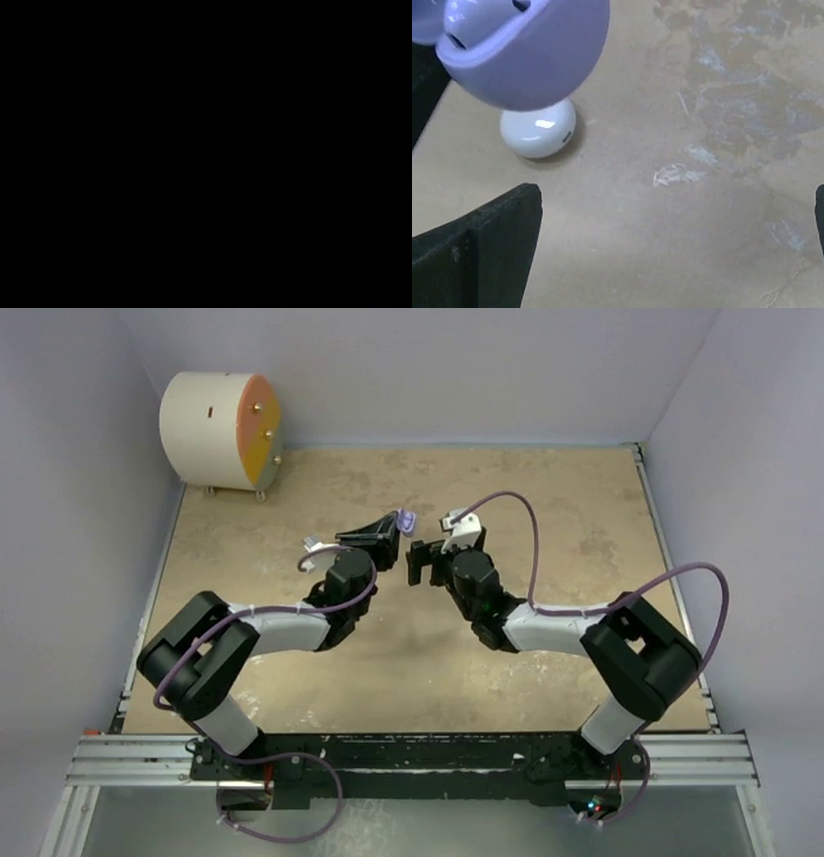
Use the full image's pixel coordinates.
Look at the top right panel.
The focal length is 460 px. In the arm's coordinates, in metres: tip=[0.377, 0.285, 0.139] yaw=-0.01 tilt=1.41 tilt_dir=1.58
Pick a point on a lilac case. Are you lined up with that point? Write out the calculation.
Lilac case: pixel (533, 33)
Going straight down, the gripper lands at: (713, 282)
Gap right in the image ≈ -0.024 m
Gap up in the image ≈ 0.017 m
Image right, in the arm's axes = (cos(yaw), sin(yaw)) = (cos(-0.01), sin(-0.01)) = (1.000, -0.010)
Image up, in the arm's axes = (-sin(yaw), cos(yaw)) = (0.010, 1.000)
Move = gap right × image right + gap up × image up = -0.024 × (1.000, -0.010) + 0.017 × (0.010, 1.000) = (-0.024, 0.017) m
Target = tip + move = (0.377, 0.285) + (-0.024, 0.017) = (0.353, 0.302) m
Distance to move = √((-0.024)² + 0.017²) = 0.029 m
Lined up (within 0.02 m)? 0.029 ≥ 0.02, so no
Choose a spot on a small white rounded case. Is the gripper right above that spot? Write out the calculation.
Small white rounded case: pixel (538, 131)
Going straight down, the gripper lands at: (713, 282)
Gap right in the image ≈ -0.104 m
Gap up in the image ≈ 0.093 m
Image right, in the arm's axes = (cos(yaw), sin(yaw)) = (cos(-0.01), sin(-0.01)) = (1.000, -0.010)
Image up, in the arm's axes = (-sin(yaw), cos(yaw)) = (0.010, 1.000)
Move = gap right × image right + gap up × image up = -0.104 × (1.000, -0.010) + 0.093 × (0.010, 1.000) = (-0.103, 0.094) m
Target = tip + move = (0.377, 0.285) + (-0.103, 0.094) = (0.274, 0.379) m
Distance to move = √((-0.103)² + 0.094²) = 0.139 m
Lined up (within 0.02 m)? 0.139 ≥ 0.02, so no
